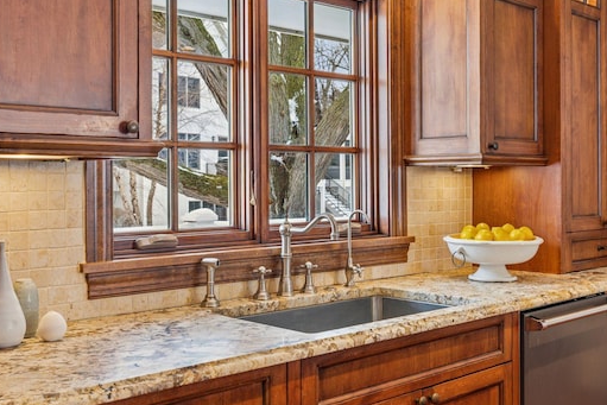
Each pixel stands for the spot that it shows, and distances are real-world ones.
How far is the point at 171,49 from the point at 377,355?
1.26 metres

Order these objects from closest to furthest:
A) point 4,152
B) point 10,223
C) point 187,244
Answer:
point 4,152 < point 10,223 < point 187,244

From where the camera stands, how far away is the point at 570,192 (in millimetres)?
3221

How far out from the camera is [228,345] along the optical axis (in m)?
1.81

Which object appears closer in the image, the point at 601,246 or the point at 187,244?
the point at 187,244

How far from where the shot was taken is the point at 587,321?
2.84 metres

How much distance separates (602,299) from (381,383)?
130 centimetres

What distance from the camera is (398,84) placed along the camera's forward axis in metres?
3.13

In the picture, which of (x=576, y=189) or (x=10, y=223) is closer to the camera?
(x=10, y=223)

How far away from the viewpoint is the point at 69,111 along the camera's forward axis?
1.73 m

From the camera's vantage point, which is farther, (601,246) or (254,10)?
(601,246)

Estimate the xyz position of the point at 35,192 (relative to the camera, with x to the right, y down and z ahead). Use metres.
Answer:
(-0.76, -0.03, 2.05)

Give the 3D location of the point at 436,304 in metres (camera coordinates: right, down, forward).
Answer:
(0.49, 0.38, 2.67)

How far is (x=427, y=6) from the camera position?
3.10 m

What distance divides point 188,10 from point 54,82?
3.20 feet

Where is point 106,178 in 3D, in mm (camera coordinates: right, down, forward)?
(-601, -72, 2208)

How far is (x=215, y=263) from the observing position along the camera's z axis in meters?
2.33

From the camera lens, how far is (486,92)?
9.64 feet

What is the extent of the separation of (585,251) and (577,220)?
0.17 meters

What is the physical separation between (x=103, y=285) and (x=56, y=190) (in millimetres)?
316

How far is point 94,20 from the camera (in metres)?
1.77

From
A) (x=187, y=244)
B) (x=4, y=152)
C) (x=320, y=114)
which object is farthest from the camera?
(x=320, y=114)

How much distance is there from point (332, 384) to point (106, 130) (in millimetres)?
889
